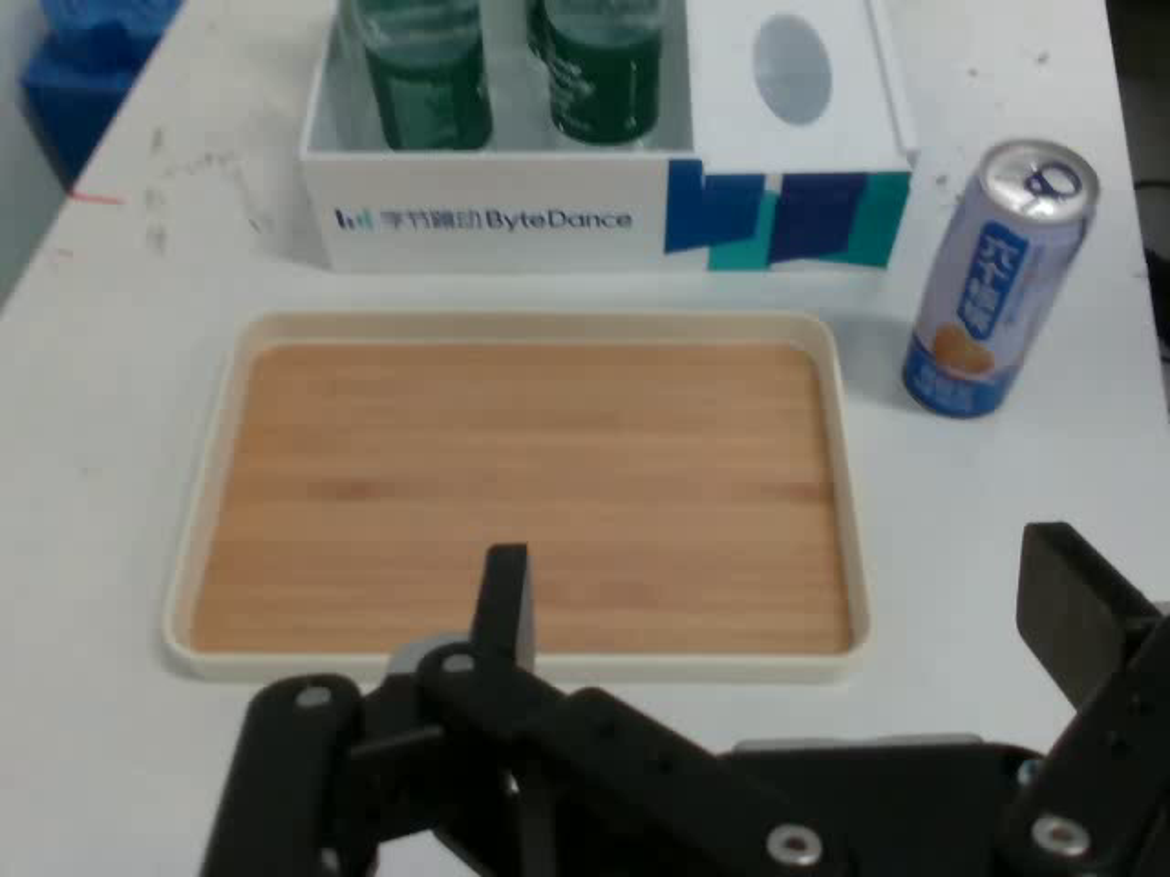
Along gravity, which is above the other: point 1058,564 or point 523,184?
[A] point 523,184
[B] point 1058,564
[B]
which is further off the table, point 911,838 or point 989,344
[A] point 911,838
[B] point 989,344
[A]
